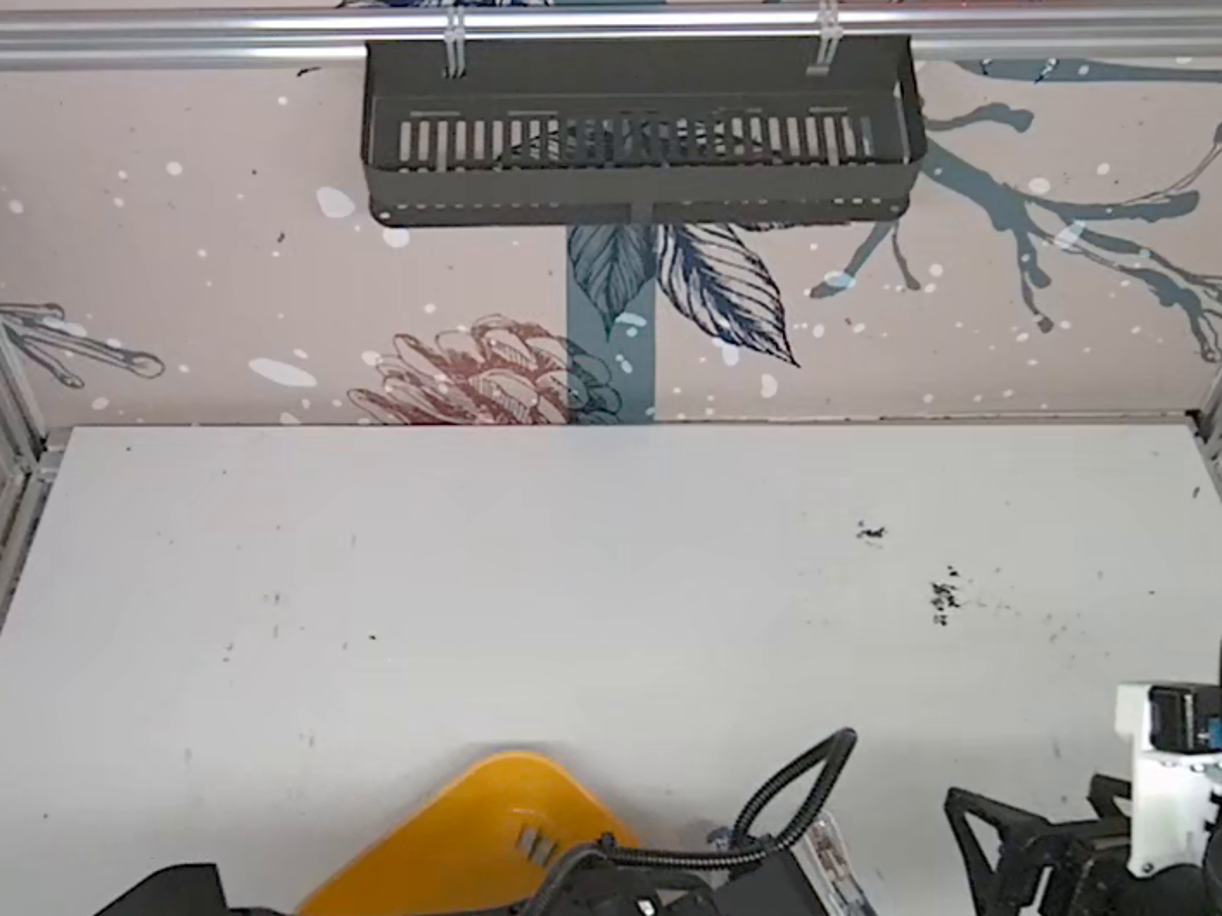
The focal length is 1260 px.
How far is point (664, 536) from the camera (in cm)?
116.1
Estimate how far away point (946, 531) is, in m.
1.156
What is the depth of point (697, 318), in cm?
119.2
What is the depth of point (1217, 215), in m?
1.084
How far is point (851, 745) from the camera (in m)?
0.693
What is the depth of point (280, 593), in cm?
111.8
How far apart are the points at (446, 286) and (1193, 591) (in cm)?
72.3
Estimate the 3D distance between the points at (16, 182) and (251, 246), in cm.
19.9
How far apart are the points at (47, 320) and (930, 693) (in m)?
0.876
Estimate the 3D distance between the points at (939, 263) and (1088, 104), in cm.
18.2
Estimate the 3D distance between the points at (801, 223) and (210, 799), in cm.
70.0
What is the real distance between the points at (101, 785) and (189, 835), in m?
0.080
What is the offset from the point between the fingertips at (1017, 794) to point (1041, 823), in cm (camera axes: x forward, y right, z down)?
-10.1, -2.5, -0.7
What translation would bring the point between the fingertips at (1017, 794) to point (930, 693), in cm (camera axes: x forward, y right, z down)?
37.9, 6.4, -0.9
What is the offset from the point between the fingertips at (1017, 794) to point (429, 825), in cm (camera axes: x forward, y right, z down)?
20.8, -35.0, 6.5
